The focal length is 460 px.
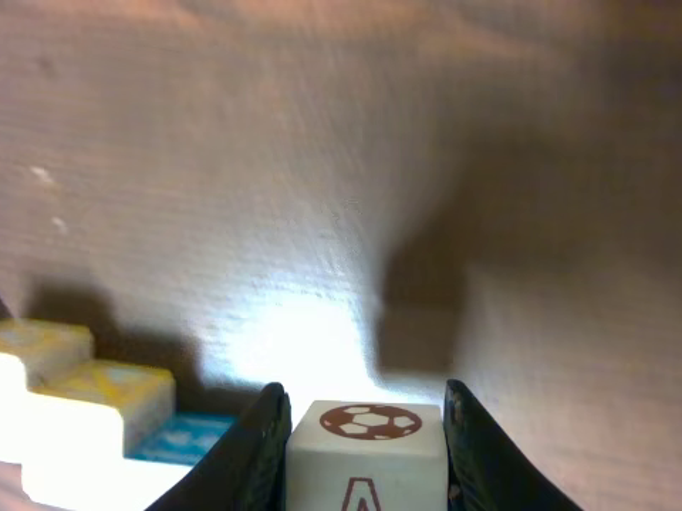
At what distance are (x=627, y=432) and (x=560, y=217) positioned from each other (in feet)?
0.213

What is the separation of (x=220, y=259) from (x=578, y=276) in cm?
10.7

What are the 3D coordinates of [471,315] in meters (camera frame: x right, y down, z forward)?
(0.038, 0.018, 0.134)

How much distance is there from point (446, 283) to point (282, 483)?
0.242ft

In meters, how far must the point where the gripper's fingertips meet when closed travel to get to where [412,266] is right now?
0.055

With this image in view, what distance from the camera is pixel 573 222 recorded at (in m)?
0.126

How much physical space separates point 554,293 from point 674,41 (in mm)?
73

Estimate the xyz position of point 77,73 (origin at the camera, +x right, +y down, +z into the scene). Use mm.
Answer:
(-85, -59, 151)

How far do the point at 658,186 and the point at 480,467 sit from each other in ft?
0.325

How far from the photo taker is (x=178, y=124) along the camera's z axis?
0.146 metres

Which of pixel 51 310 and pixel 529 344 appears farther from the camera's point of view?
pixel 51 310

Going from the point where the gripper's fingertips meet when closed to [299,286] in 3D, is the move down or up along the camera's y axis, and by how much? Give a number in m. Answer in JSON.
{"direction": "up", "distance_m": 0.025}

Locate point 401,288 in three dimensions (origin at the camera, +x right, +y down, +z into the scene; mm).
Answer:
(18, 10, 137)

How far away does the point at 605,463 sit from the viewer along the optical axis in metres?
0.131

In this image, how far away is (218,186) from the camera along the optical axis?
0.476 ft

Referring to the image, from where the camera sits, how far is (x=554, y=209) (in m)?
0.127

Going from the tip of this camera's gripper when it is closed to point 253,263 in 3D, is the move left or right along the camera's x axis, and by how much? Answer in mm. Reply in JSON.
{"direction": "left", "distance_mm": 31}

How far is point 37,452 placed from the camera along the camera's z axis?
0.133 m

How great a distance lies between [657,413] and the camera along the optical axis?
0.415 feet

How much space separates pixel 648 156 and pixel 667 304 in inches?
1.61

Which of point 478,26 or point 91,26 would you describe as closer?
point 478,26

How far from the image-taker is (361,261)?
5.46 inches

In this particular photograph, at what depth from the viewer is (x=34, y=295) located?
16.2 cm

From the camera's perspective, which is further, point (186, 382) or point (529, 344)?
point (186, 382)

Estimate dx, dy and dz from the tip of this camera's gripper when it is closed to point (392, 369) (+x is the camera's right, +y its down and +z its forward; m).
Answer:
(0.012, 0.000, 0.045)
